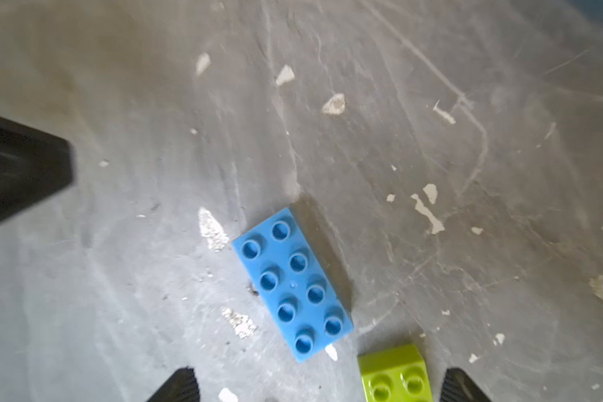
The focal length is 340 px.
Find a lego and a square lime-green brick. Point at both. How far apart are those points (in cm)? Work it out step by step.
Lego: at (273, 249), depth ≈ 15.7 cm
Square lime-green brick: at (394, 373), depth ≈ 15.9 cm
Difference in the image plane ≈ 7.9 cm
Depth difference = 15.9 − 15.7 = 0.2 cm
Distance = √(difference in the image plane² + depth difference²) = √(7.9² + 0.2²) = 7.9 cm
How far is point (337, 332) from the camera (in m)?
0.156
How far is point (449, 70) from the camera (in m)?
0.176
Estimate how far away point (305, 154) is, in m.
0.176
